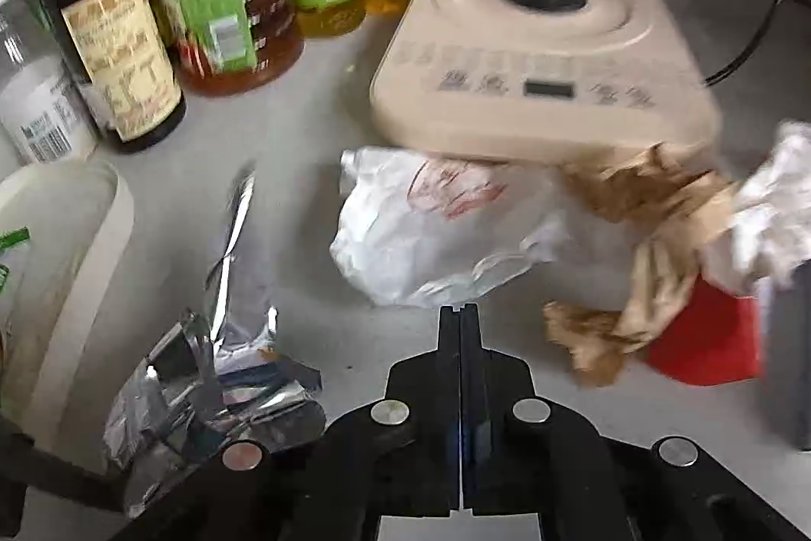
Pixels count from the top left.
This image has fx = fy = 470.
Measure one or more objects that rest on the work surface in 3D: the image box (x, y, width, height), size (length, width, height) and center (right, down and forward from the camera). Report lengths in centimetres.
- white plastic bag: [330, 147, 243, 161], [8.6, 7.0, 2.9], [1.7, -1.9, 17.9] cm

